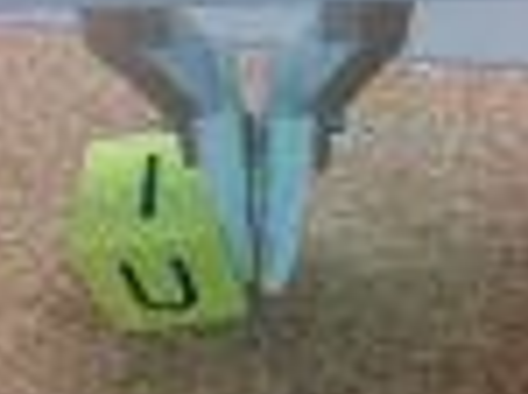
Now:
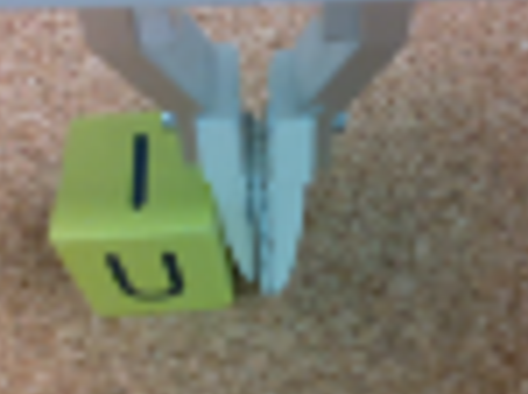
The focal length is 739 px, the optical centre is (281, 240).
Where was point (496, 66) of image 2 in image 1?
out of view
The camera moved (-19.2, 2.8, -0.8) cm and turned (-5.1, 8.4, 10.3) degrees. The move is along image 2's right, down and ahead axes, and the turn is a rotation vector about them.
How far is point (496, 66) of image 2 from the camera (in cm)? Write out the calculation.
Match in image 1: out of view, so can't triangulate
Estimated depth ~ 22.0 cm
